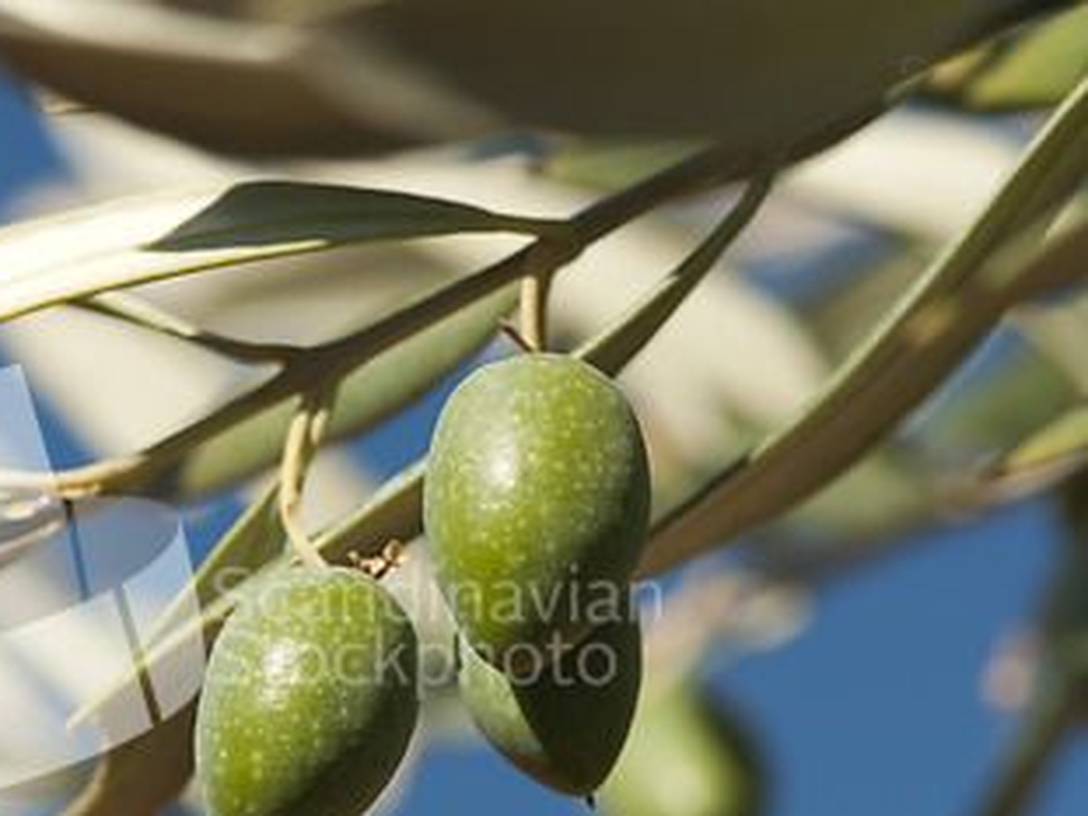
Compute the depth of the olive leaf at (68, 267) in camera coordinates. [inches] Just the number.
9.5
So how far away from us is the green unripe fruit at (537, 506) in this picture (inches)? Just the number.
8.7
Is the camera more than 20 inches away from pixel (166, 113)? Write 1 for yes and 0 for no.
0
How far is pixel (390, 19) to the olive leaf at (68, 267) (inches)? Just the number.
1.1
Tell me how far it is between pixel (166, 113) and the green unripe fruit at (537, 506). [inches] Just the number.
1.9
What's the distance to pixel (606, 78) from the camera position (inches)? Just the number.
9.5
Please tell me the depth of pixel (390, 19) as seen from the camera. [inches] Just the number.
9.1
